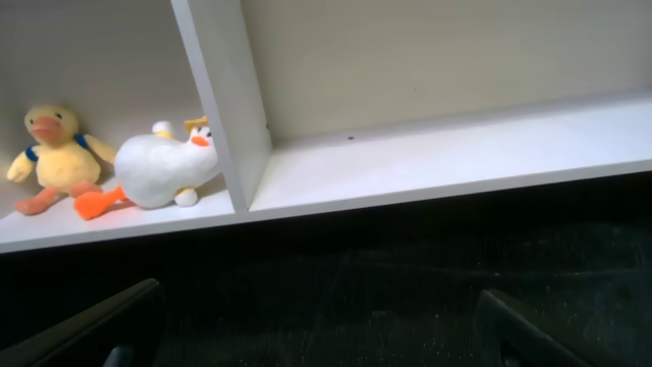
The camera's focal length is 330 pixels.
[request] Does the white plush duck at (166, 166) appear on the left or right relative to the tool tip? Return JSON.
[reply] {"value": "left"}
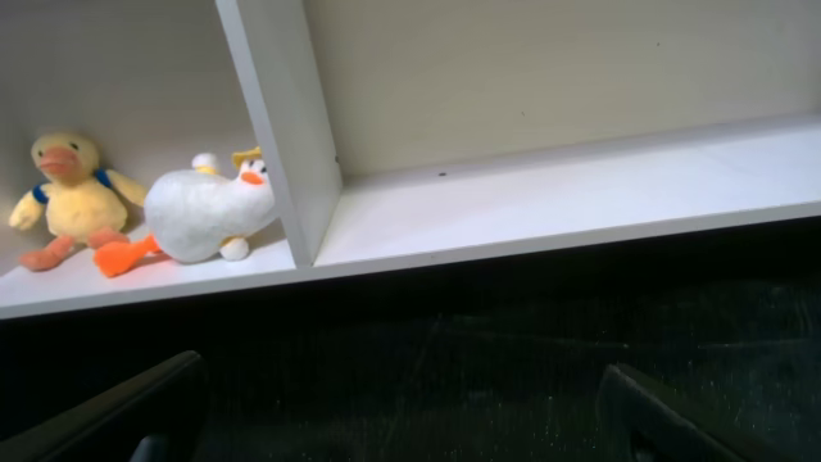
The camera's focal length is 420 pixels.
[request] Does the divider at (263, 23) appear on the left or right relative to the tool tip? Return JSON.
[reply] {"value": "left"}
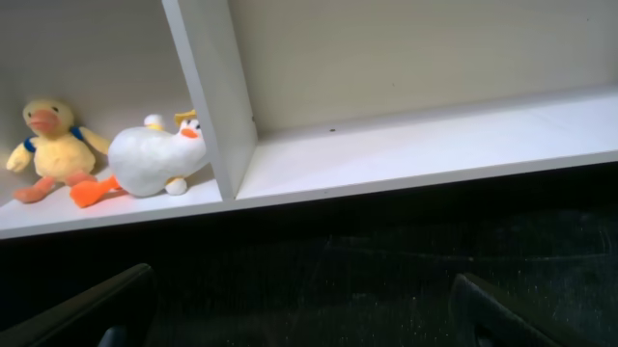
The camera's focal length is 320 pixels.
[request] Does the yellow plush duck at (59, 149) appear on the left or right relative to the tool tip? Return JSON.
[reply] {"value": "left"}
